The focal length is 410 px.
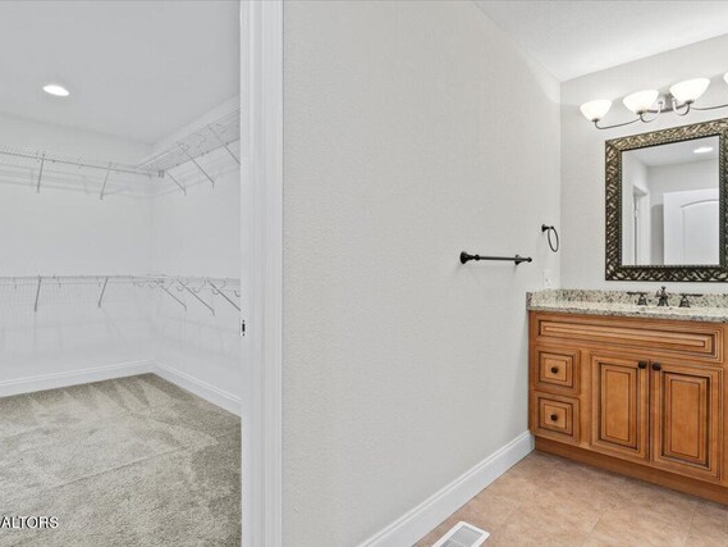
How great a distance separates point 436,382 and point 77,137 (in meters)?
4.00

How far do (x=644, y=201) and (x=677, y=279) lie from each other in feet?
1.67

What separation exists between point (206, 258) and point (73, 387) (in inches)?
71.6

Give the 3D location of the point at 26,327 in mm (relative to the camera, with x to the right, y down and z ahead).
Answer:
(-2985, 474, 3493)

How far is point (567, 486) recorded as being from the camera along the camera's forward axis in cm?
209

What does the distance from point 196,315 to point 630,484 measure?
3254 mm

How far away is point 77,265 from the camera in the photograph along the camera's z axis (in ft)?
12.3

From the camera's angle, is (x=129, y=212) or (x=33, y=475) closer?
(x=33, y=475)

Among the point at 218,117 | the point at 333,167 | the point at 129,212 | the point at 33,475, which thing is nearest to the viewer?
the point at 333,167

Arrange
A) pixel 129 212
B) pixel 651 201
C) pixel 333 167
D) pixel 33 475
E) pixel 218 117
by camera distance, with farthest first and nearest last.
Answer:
pixel 129 212
pixel 218 117
pixel 651 201
pixel 33 475
pixel 333 167

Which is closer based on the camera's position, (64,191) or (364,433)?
(364,433)

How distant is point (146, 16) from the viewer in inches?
82.0

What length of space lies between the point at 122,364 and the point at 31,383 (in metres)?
0.73

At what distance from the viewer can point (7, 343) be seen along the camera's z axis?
3.40 metres

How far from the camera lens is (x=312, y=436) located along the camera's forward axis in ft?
4.22

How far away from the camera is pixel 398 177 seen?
159 cm

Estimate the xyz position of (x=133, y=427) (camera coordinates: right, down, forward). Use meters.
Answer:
(-1.60, 1.06, 2.77)

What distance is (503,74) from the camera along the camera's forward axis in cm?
223

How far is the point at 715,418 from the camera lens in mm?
1907

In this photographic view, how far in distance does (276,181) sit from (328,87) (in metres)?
0.40

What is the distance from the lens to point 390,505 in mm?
1551

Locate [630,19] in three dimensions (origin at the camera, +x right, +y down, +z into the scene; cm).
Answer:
(139, -133, 217)

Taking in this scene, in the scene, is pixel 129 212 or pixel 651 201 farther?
pixel 129 212
